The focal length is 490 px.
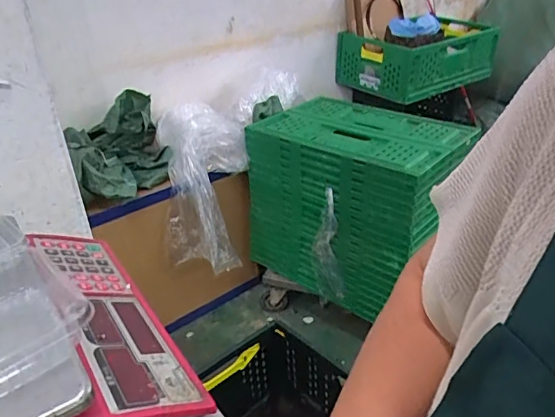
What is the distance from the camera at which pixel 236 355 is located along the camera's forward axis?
49.78 inches

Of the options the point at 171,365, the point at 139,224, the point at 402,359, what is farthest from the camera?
the point at 139,224

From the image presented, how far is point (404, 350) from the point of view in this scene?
1.150 ft

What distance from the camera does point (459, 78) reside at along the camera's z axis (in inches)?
80.18

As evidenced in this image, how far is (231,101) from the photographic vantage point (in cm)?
183.5

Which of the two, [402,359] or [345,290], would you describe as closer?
[402,359]

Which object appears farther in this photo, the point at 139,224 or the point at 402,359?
the point at 139,224

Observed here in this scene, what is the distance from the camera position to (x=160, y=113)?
62.71 inches

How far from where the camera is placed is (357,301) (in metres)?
1.471

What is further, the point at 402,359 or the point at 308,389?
the point at 308,389

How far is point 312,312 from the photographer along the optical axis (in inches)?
68.23

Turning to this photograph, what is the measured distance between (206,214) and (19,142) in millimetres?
566

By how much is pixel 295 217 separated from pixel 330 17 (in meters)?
0.896

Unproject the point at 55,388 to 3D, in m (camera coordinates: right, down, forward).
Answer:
(-0.147, 0.119, 0.323)

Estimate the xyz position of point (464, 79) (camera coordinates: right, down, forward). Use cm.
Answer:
(79.1, -54.6, 206.4)

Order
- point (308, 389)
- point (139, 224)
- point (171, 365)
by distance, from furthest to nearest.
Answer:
point (139, 224) → point (308, 389) → point (171, 365)

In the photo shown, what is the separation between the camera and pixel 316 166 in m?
1.400

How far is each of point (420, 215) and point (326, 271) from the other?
1.235 feet

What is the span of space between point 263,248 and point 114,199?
0.560 metres

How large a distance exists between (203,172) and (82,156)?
0.353m

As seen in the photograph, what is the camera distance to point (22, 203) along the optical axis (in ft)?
3.554

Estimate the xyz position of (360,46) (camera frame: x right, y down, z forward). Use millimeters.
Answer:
(339, -662, 1996)

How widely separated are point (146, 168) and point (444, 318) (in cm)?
131.3
